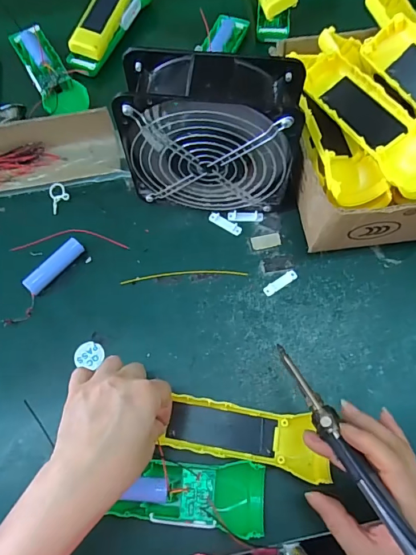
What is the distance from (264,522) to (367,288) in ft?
0.759

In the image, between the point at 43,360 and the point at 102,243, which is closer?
the point at 43,360

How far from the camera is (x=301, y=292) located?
408 mm

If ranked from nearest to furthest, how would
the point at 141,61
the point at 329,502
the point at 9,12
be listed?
the point at 329,502
the point at 141,61
the point at 9,12

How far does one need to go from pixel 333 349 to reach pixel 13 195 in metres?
0.375

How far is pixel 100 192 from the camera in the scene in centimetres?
45.6

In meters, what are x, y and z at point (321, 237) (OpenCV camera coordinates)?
(0.106, -0.037, 0.383)

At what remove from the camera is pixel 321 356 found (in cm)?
38.3

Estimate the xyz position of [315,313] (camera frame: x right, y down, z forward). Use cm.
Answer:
(10.4, 3.5, 39.8)

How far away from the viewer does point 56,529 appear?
23.2 centimetres

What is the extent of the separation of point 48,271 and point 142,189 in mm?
127

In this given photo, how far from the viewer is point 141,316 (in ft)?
1.319

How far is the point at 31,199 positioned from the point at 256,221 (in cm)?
24.7

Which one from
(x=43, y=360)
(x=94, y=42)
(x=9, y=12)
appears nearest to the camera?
(x=43, y=360)

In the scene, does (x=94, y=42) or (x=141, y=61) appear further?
(x=94, y=42)

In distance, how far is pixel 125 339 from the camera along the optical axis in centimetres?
39.3

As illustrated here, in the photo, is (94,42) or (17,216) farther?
(94,42)

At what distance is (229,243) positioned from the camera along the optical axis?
0.428m

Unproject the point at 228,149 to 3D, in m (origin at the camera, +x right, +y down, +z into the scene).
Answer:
(0.017, -0.109, 0.348)

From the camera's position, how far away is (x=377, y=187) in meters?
0.353

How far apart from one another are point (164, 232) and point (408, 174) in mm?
234

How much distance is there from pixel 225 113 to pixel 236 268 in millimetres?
156

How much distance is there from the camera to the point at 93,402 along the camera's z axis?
0.930 feet
